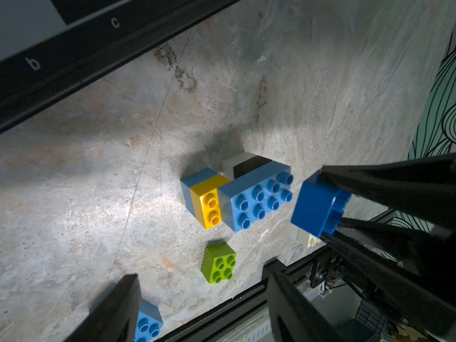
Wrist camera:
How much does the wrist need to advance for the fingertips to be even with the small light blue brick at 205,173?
The small light blue brick at 205,173 is 4 inches ahead.
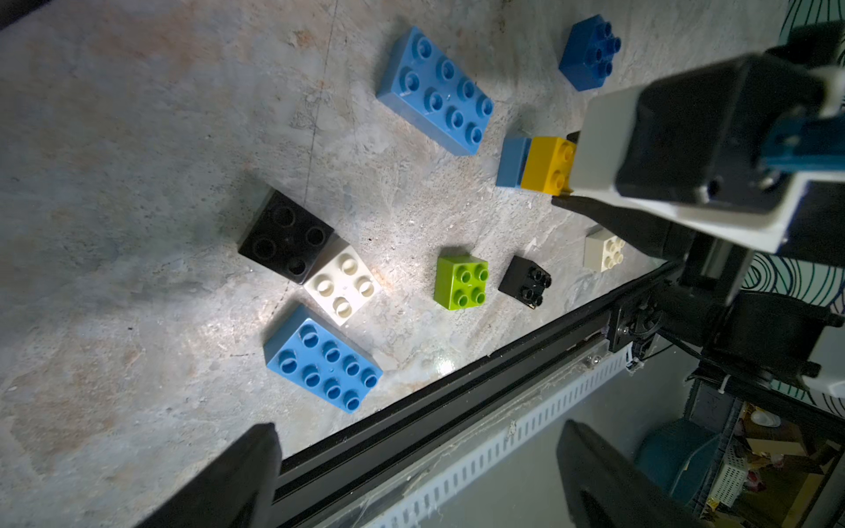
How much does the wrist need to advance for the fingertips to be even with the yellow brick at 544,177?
The yellow brick at 544,177 is 5 inches ahead.
